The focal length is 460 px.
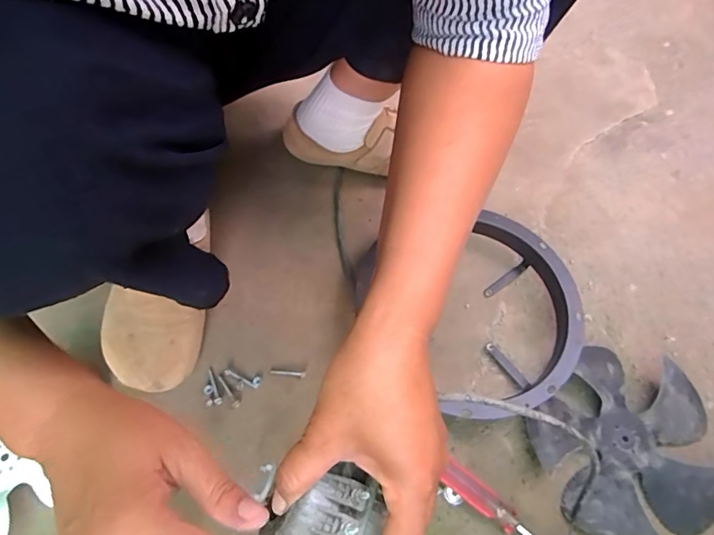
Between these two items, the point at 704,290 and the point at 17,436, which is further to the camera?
the point at 704,290

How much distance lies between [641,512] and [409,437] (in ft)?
1.060

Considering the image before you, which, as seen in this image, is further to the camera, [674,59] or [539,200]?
[674,59]

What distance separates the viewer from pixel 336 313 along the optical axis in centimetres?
52.8

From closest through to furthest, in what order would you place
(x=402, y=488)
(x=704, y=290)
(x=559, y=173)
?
(x=402, y=488), (x=704, y=290), (x=559, y=173)

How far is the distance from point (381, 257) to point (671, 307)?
461 millimetres

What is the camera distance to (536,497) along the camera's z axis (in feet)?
1.482

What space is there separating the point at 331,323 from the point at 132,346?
205 millimetres

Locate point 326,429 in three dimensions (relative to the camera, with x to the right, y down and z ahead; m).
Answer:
(-0.017, 0.088, 0.248)

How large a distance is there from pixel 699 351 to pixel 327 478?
0.473m

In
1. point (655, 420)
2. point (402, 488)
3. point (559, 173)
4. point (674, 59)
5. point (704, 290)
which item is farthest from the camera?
point (674, 59)

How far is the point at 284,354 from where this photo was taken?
0.506 m

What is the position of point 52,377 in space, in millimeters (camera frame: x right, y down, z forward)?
(-173, 63, 263)

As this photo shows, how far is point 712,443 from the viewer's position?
47.5cm

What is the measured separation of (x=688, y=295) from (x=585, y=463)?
0.250 m

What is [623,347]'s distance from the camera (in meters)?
0.522

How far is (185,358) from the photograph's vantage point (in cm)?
46.3

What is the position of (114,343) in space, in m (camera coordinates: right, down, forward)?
(-0.242, 0.076, 0.462)

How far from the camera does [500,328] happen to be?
528mm

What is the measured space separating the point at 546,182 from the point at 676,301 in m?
0.212

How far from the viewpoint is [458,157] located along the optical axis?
26.3cm

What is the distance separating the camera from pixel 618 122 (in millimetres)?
677

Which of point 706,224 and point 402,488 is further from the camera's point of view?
point 706,224
